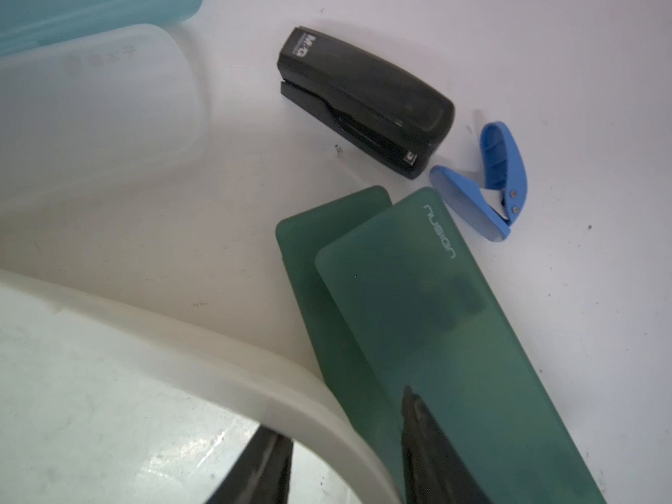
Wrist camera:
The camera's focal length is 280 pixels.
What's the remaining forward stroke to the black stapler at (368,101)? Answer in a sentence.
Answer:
For the fingertips to be even with the black stapler at (368,101), the arm must advance 11.5 centimetres.
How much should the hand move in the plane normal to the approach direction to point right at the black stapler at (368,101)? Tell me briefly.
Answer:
You'd move 1.4 centimetres right and 8.7 centimetres up.
